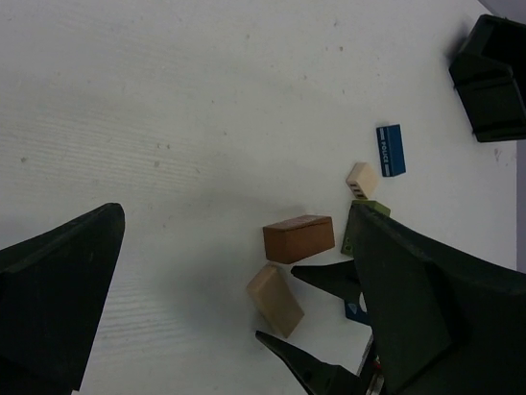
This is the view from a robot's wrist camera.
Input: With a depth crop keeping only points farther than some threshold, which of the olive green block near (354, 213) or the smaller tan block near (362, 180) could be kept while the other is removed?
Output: the smaller tan block
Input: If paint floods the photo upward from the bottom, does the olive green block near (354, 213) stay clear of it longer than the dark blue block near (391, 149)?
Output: no
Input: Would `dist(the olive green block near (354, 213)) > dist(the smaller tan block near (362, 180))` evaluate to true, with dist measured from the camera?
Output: no
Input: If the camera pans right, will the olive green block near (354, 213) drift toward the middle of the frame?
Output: yes
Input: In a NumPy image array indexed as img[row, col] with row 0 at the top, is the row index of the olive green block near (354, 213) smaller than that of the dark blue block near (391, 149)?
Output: no
